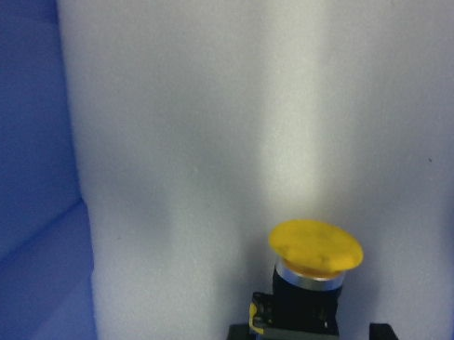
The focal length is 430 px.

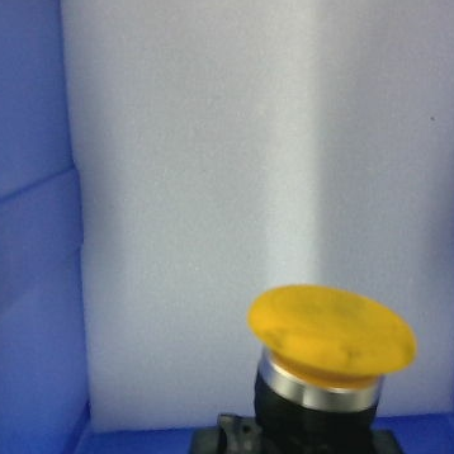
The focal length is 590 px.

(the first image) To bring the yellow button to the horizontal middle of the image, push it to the left.
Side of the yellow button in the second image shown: right.
